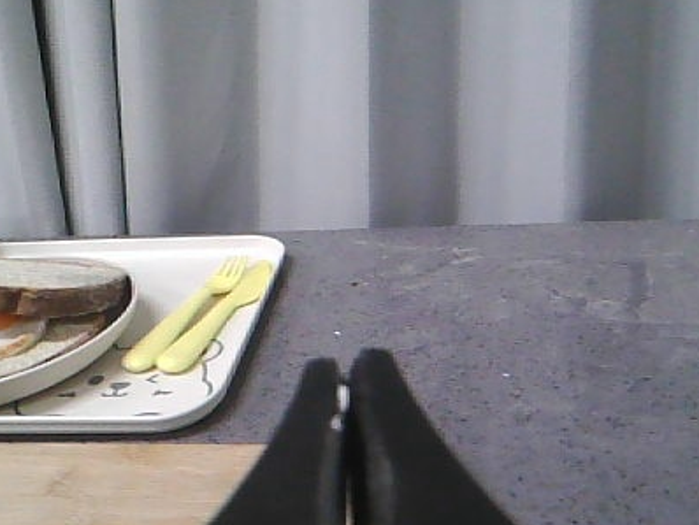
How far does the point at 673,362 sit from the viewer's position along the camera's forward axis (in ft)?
1.70

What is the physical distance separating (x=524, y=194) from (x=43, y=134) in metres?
0.43

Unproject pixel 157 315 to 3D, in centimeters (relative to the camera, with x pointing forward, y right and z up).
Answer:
(61.4, -13.6, -3.7)

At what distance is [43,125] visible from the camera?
754 mm

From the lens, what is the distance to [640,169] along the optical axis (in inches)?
29.70

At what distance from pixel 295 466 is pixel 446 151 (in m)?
0.70

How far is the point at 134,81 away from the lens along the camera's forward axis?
0.73m

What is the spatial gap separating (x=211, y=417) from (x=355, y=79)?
34.2 cm

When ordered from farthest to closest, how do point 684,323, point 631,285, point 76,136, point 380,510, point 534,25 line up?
point 76,136 → point 534,25 → point 631,285 → point 684,323 → point 380,510

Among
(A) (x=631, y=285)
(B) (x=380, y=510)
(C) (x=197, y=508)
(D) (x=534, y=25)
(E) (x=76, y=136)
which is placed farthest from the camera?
(E) (x=76, y=136)

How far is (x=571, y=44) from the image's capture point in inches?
27.32

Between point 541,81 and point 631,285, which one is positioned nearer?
point 631,285

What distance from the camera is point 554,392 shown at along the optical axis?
1.627 feet

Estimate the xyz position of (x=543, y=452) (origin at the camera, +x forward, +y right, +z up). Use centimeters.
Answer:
(44.5, 9.7, -9.4)

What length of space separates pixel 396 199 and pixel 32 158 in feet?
1.06

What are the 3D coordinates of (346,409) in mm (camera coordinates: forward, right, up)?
(98, 0, -16)

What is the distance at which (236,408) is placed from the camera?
502 millimetres

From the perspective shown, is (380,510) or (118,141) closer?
(380,510)

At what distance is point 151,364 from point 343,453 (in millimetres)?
473

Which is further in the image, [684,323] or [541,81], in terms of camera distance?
[541,81]

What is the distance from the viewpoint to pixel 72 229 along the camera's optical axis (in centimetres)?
79.5

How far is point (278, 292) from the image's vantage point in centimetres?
64.3

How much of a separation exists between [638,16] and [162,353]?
18.33 inches
